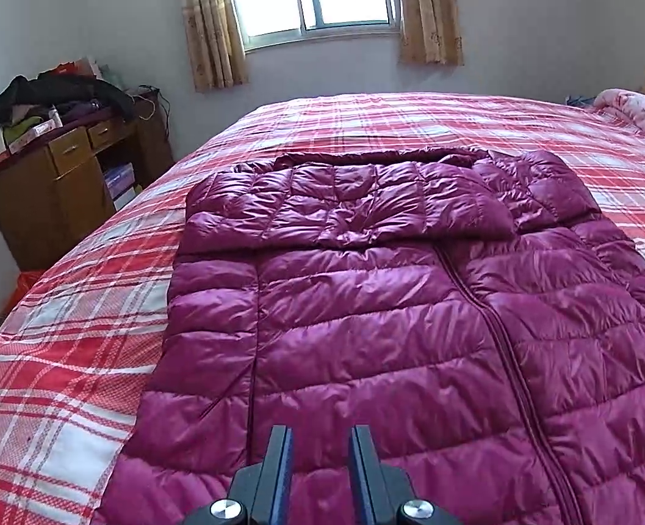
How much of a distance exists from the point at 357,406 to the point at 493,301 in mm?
115

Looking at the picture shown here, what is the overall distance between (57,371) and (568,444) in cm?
34.3

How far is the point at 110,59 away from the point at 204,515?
9.145 feet

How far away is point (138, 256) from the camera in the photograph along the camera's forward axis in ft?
1.218

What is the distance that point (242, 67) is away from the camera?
2.014 metres

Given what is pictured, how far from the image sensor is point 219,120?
88.47 inches

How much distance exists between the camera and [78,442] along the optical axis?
17.2 cm

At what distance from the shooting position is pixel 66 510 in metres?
0.130

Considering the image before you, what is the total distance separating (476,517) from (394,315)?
0.128 meters

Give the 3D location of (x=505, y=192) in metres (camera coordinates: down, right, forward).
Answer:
(-0.082, 0.194, 0.368)

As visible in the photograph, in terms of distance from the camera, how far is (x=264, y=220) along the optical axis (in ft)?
1.059

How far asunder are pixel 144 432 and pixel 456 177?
33.2cm

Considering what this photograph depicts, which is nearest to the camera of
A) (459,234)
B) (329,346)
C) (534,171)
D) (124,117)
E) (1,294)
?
(329,346)

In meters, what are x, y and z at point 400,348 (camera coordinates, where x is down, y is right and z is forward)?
(0.047, 0.044, 0.203)

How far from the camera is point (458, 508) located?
0.419 feet

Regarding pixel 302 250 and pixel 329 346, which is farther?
pixel 302 250

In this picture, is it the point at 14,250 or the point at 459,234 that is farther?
the point at 14,250

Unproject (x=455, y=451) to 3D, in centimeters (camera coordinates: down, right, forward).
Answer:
(8.5, 6.3, 15.1)

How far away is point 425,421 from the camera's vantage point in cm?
16.6

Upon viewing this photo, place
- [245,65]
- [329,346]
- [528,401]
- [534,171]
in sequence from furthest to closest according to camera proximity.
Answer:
1. [245,65]
2. [534,171]
3. [329,346]
4. [528,401]

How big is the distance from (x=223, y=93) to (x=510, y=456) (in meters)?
2.430

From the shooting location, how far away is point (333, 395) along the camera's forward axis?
0.186m
